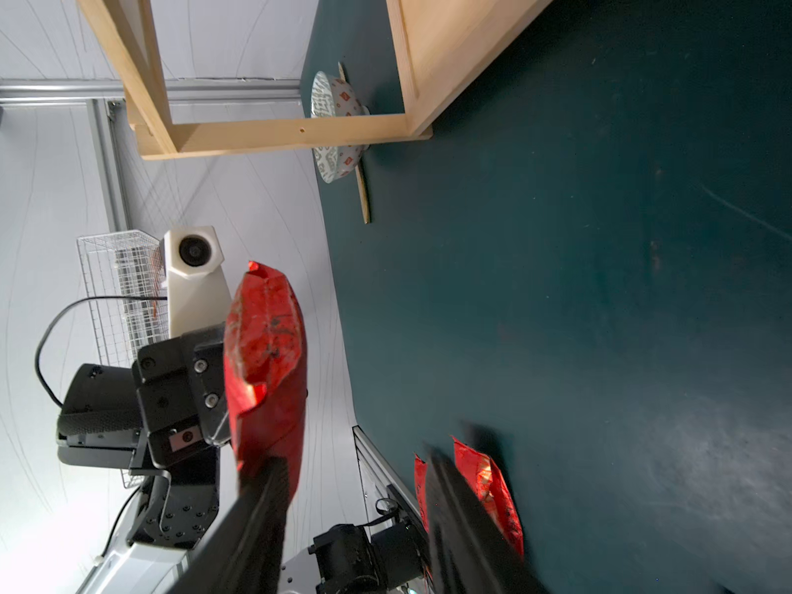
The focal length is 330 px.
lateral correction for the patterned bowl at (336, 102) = Left
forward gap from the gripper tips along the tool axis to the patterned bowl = 33.5 cm
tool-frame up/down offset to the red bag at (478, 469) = 16.0 cm down
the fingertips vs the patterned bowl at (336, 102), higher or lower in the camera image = Lower
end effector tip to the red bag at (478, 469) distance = 22.8 cm
